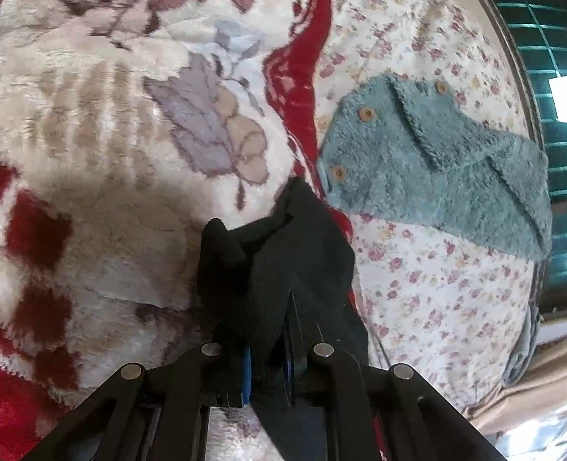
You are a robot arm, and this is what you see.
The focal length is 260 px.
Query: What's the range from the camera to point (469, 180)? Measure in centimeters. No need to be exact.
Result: 43 cm.
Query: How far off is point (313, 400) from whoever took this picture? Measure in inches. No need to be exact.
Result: 3 in.
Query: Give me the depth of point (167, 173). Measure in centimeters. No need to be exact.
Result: 13 cm.
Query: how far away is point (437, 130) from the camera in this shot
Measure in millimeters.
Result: 387 mm.
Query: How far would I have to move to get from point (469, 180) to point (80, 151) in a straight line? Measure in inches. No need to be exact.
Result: 23 in.
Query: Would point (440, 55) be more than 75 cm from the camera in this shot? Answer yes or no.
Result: No.
